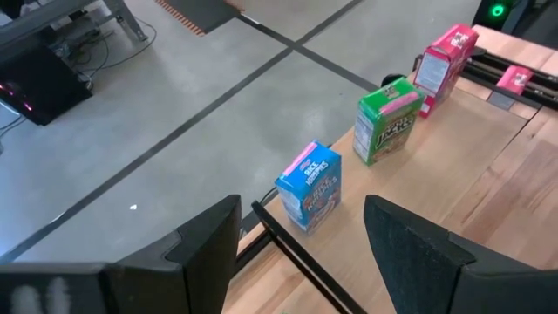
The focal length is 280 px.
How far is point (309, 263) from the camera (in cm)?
36.5
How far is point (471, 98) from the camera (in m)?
0.483
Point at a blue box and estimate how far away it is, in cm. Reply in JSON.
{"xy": [310, 185], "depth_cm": 31.0}
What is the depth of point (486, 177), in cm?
55.4
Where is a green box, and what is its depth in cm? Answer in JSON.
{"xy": [386, 131], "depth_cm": 38.4}
